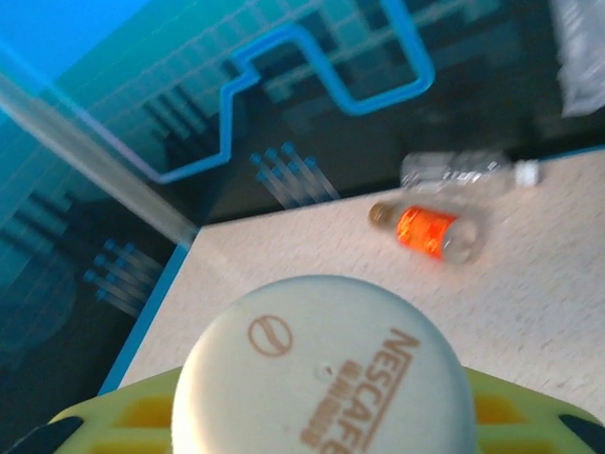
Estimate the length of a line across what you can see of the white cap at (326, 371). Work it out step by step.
Real span ≈ 3.9 cm
Edge pixels: (182, 371), (464, 371)
Span in pixels = 464 − 182 = 282 px
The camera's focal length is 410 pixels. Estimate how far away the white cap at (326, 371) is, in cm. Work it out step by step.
Distance = focal length × real span / span in pixels = 410 × 3.9 / 282 = 5.7 cm
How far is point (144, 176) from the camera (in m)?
0.861
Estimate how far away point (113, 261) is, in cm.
84.9
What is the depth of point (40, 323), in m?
0.728
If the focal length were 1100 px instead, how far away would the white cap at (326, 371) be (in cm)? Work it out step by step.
Distance = focal length × real span / span in pixels = 1100 × 3.9 / 282 = 15.2 cm
